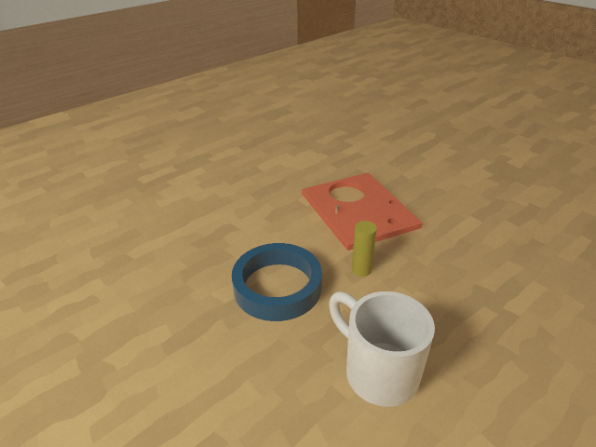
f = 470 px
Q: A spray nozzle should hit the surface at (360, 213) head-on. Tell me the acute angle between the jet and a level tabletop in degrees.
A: 90 deg.
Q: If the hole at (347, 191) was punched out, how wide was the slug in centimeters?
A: 5.2 centimetres.
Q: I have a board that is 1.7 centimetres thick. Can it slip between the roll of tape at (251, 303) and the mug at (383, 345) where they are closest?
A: Yes.
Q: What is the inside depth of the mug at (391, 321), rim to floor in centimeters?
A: 6.6 centimetres.
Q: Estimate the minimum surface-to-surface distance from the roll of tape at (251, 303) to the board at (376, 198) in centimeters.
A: 5.5 centimetres.
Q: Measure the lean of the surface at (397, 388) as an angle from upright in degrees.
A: 1 deg.
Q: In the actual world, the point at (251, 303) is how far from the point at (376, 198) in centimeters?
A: 25.8 centimetres.
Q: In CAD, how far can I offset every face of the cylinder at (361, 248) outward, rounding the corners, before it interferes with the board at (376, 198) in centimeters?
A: 2.5 centimetres.
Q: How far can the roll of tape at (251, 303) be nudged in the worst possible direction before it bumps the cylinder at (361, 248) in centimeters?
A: 4.1 centimetres.
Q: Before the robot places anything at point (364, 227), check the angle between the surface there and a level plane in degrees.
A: 0 deg.
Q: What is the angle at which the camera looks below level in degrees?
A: 37 deg.
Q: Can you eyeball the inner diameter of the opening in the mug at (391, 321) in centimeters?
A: 6.1 centimetres.
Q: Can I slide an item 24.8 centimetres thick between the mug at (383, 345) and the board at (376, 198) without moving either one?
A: No.
